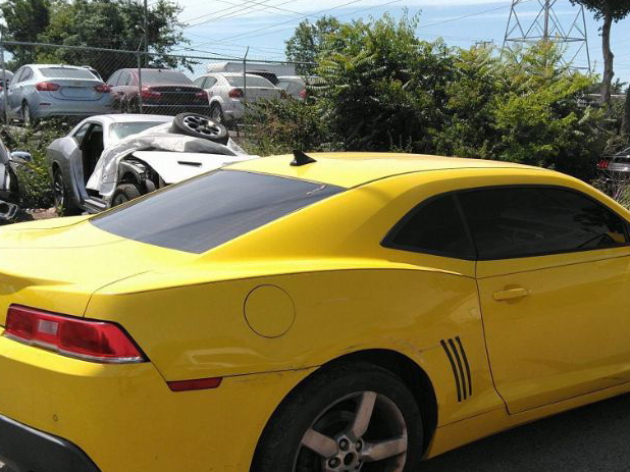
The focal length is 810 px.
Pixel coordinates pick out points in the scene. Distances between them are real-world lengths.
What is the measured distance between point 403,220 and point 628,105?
72.2ft

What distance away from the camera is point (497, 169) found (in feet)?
12.6

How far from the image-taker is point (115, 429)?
8.67 feet

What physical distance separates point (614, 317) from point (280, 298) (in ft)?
6.33

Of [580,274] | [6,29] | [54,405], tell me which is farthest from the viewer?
[6,29]

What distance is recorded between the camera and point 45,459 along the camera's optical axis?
2.74m

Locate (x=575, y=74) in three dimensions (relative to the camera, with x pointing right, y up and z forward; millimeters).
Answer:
(4210, 2608, 13045)

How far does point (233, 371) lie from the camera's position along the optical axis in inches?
108

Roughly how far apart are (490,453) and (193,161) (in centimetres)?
513

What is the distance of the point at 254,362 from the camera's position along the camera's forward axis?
2781 millimetres

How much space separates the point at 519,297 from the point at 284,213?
3.64 ft

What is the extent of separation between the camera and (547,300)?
12.0 ft

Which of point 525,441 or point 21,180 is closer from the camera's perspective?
point 525,441

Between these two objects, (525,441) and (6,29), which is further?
(6,29)

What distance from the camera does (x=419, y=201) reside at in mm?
3489

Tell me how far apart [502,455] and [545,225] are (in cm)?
117

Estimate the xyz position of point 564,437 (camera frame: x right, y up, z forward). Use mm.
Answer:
(1324, -1072, 4160)

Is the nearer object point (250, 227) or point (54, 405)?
point (54, 405)

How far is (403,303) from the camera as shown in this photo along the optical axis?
10.4ft

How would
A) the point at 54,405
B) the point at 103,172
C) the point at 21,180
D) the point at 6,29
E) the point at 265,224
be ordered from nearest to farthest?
1. the point at 54,405
2. the point at 265,224
3. the point at 103,172
4. the point at 21,180
5. the point at 6,29

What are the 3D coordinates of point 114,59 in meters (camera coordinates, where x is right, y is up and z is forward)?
(-8.00, 7.05, 34.55)

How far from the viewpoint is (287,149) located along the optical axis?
13391 millimetres

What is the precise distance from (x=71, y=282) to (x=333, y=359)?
0.95 metres
